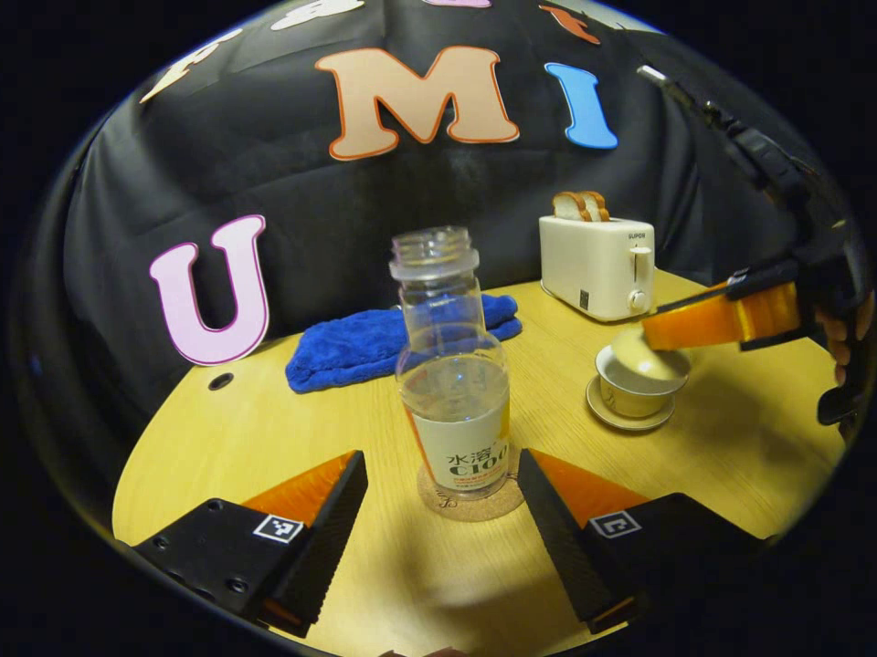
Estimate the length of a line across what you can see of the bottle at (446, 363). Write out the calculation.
True size ≈ 5.2 cm
Edges: (396, 370), (504, 357)
Size in pixels = √((504 - 396)² + (370 - 357)²) = 109 px
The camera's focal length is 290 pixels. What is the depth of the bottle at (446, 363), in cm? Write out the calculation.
Depth = focal length × true size / size in pixels = 290 × 5.2 / 109 = 13.8 cm
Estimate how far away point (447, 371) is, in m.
0.13
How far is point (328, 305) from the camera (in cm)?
53.3
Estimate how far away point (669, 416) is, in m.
0.19
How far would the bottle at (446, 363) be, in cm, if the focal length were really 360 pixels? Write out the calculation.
Depth = focal length × true size / size in pixels = 360 × 5.2 / 109 = 17.2 cm
